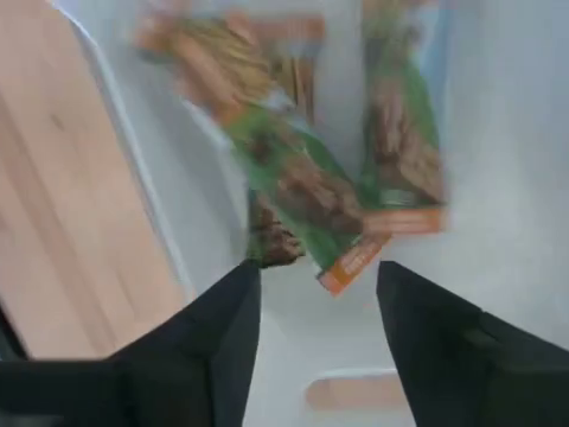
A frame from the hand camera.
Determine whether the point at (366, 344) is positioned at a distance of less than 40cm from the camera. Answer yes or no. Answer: yes
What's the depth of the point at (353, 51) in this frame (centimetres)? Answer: about 15.5cm
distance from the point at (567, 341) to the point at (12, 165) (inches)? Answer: about 12.4in
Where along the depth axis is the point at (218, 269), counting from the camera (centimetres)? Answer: about 21.6cm
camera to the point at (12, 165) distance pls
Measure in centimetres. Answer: about 23.3cm
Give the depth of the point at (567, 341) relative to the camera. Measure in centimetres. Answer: about 17.6cm
